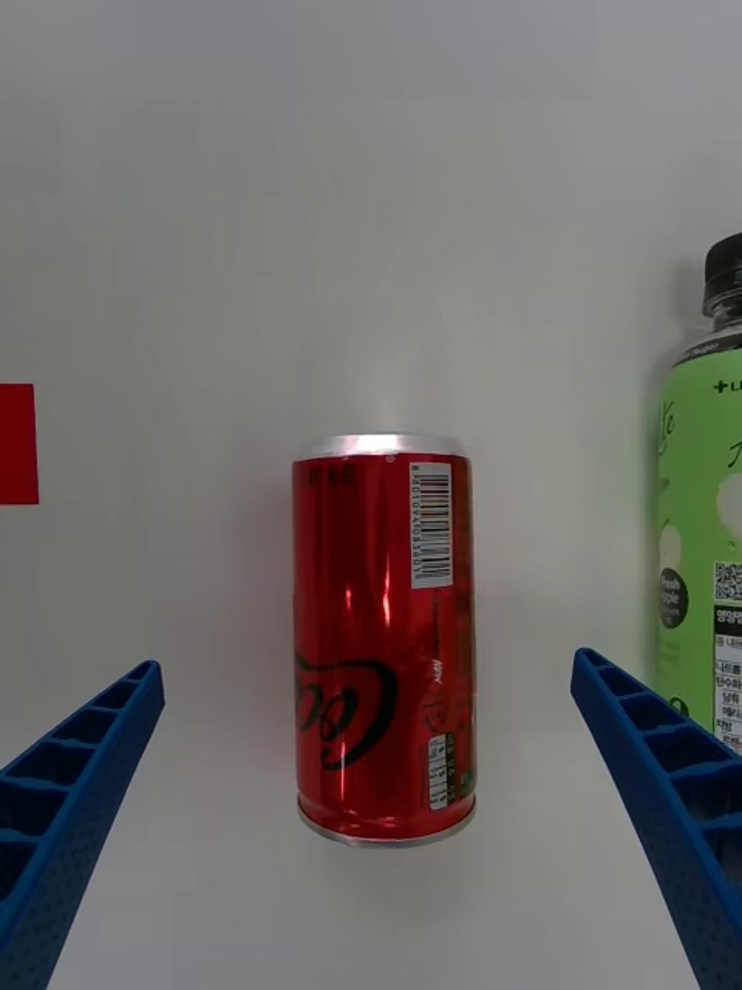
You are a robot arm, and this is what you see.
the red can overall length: 10 centimetres
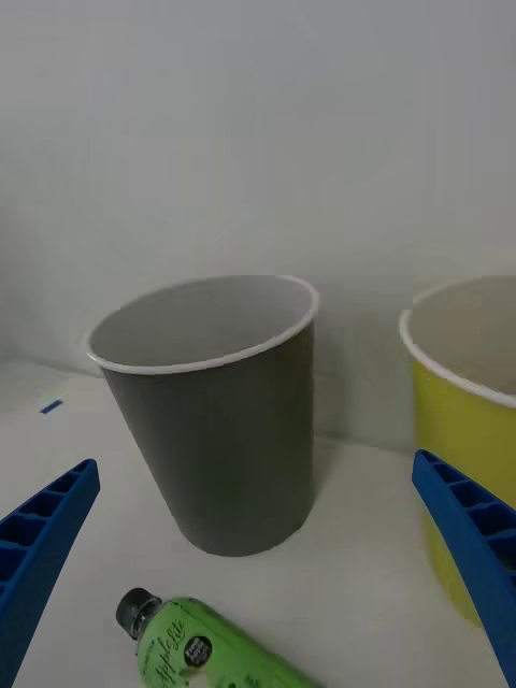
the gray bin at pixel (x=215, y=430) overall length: 28 centimetres
